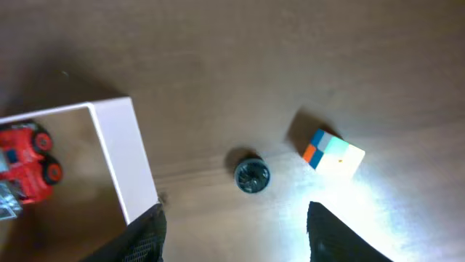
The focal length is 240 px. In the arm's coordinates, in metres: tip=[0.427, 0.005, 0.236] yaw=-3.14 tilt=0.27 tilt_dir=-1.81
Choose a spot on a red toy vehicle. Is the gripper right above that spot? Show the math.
Red toy vehicle: at (30, 167)
Where the gripper would land: (219, 125)
Gap right in the picture ≈ -0.230 m
Gap up in the picture ≈ -0.045 m
Picture right, in the arm's axes = (cos(yaw), sin(yaw)) = (cos(-3.14), sin(-3.14)) = (-1.000, -0.002)
Picture up, in the arm's axes = (-sin(yaw), cos(yaw)) = (0.002, -1.000)
Move = gap right * picture right + gap up * picture up = -0.230 * (-1.000, -0.002) + (-0.045) * (0.002, -1.000) = (0.230, 0.045) m
Goal = tip + move = (0.427, 0.005) + (0.230, 0.045) = (0.657, 0.050) m
Distance to move = sqrt(0.230^2 + 0.045^2) = 0.234 m
Lined up (within 0.02 m)? 0.234 >= 0.02, so no
